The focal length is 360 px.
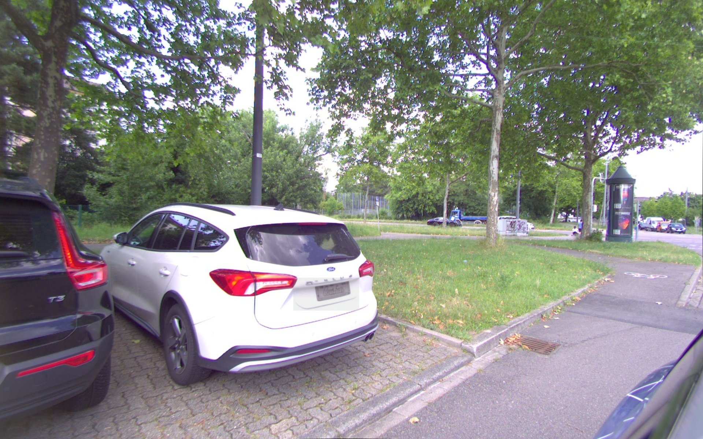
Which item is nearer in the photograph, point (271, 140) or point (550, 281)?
point (550, 281)

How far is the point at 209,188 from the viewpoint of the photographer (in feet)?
73.3

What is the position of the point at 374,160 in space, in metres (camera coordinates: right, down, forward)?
(3.32, -6.40, 44.23)

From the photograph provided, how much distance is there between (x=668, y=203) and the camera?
2821 inches

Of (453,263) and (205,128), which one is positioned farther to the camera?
(205,128)

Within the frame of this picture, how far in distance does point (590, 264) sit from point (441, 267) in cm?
506

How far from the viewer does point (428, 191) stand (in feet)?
220

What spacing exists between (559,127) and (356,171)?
25992 millimetres

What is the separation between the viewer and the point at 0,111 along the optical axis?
17478 millimetres

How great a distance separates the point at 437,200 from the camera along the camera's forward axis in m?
63.7

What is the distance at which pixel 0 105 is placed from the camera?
18.1 meters

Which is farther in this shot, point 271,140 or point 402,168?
point 402,168

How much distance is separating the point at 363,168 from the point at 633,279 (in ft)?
107

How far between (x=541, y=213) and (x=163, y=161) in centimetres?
7105

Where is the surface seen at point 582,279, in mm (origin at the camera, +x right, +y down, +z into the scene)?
(5158, 1345, 7942)

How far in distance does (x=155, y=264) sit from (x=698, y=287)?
10.6 metres

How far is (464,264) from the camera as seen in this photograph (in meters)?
8.97

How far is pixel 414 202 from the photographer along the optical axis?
6437 cm

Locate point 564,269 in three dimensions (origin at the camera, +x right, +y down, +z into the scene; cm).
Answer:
(540, 130, 903)

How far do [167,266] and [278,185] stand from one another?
21389 mm

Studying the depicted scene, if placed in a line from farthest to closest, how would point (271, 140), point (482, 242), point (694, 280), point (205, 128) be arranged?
1. point (271, 140)
2. point (482, 242)
3. point (205, 128)
4. point (694, 280)

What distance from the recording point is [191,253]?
126 inches

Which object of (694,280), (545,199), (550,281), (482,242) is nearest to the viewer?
(550,281)
